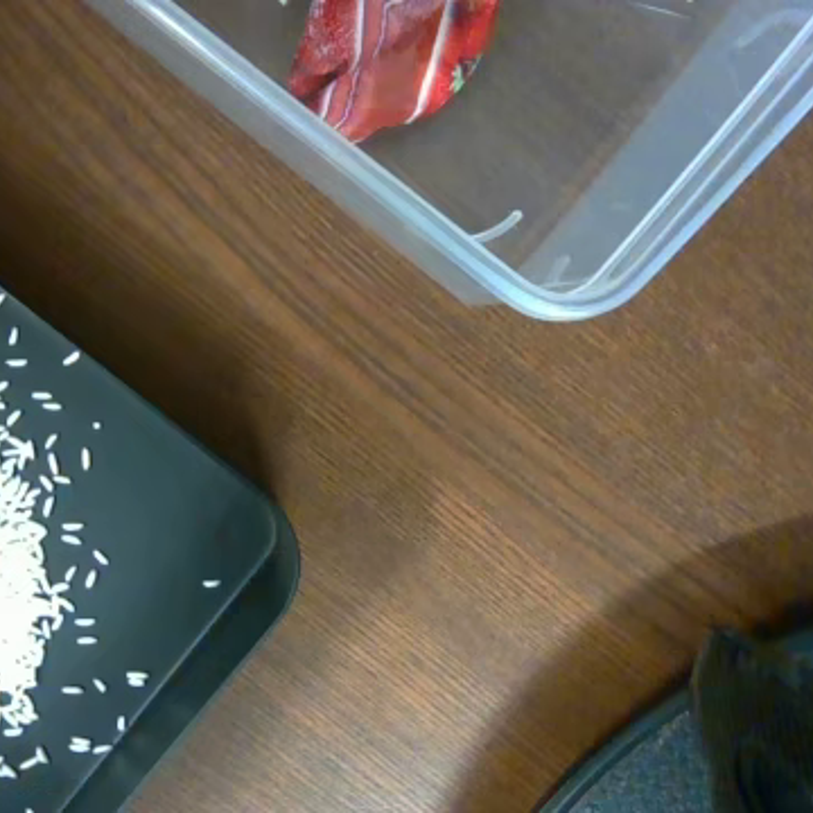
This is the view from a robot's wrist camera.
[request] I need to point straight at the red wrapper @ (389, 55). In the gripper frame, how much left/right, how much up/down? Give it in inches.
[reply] The gripper should go 0.5 inches right and 2.8 inches up.
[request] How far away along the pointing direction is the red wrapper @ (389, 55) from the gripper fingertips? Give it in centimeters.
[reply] I'd say 16.9 centimeters.
